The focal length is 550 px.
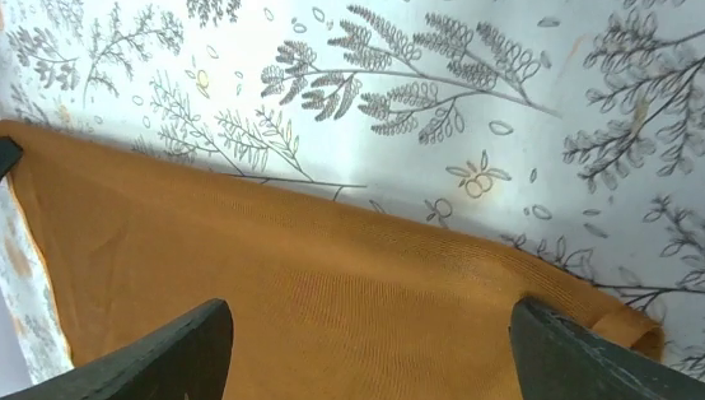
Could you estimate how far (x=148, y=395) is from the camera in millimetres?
94

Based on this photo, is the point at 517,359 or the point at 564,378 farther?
the point at 517,359

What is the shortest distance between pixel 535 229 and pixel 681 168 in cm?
3.8

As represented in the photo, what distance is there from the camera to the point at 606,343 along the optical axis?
0.336ft

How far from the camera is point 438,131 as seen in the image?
0.502ft

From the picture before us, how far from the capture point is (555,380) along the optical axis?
0.360 ft

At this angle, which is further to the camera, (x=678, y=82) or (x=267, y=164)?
(x=267, y=164)

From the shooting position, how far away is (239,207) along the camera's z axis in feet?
0.765

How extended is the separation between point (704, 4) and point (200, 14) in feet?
0.571

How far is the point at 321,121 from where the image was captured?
0.609ft

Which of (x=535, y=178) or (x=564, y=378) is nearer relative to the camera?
(x=564, y=378)

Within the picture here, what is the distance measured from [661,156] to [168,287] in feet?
0.884

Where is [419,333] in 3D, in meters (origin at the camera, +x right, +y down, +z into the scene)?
(0.022, 0.044, 0.180)

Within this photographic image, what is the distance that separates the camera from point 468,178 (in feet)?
0.491

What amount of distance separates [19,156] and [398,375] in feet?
1.215

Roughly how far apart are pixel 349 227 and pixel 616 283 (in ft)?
0.290

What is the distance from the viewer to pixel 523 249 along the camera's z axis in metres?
0.143

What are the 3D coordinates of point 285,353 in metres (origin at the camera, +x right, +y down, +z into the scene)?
(-0.030, 0.069, 0.245)

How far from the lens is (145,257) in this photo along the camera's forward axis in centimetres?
32.6

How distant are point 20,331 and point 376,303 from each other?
2.150 ft

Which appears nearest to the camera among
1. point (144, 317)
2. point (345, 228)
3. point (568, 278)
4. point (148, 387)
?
point (148, 387)

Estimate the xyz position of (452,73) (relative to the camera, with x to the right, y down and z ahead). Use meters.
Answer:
(0.026, -0.033, 0.145)

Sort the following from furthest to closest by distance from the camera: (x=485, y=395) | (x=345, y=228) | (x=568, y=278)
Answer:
1. (x=345, y=228)
2. (x=485, y=395)
3. (x=568, y=278)
